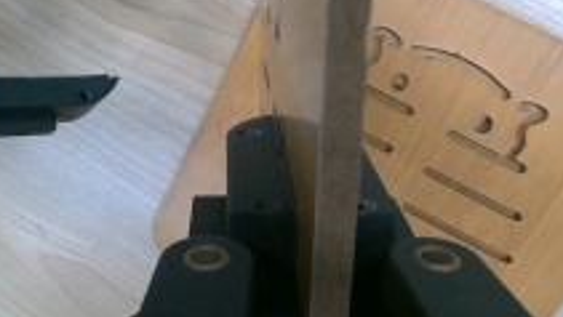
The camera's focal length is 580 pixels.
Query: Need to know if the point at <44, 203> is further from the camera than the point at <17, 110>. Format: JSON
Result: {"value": true}
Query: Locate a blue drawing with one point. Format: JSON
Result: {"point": null}
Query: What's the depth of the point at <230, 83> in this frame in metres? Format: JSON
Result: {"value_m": 0.211}
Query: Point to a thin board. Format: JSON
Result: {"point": [329, 11]}
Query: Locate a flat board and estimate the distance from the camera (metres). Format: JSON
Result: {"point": [529, 171], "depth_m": 0.200}
